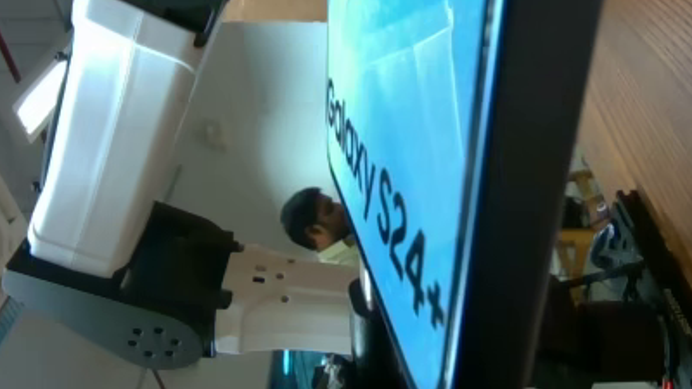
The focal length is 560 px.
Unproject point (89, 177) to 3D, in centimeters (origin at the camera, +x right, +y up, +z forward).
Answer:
(-13.1, 0.9, 30.0)

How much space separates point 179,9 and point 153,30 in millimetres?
16

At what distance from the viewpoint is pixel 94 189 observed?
1.000 feet

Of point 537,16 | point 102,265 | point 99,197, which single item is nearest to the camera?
point 537,16

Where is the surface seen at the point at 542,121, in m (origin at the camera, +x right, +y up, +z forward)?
(0.021, 0.008, 0.060)

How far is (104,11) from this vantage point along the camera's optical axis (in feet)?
0.799

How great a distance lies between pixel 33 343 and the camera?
110.97 inches

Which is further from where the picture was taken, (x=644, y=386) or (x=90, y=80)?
(x=644, y=386)

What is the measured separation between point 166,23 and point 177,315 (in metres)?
0.182

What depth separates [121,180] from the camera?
30.2 cm

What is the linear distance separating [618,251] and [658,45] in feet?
0.594

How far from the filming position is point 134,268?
356 millimetres

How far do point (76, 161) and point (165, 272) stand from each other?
0.098 m

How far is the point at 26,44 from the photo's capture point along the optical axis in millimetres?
3420

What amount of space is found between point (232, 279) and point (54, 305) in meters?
0.104

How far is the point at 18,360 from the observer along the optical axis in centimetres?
269.8

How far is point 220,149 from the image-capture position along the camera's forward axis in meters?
4.094

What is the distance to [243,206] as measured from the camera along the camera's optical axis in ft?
14.250

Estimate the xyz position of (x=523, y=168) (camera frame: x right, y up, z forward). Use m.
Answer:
(0.020, 0.003, 0.061)

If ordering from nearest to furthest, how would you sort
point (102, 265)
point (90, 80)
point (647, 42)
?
1. point (90, 80)
2. point (102, 265)
3. point (647, 42)

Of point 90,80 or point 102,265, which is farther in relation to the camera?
point 102,265

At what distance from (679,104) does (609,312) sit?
0.173 metres

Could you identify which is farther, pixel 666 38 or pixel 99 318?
pixel 666 38
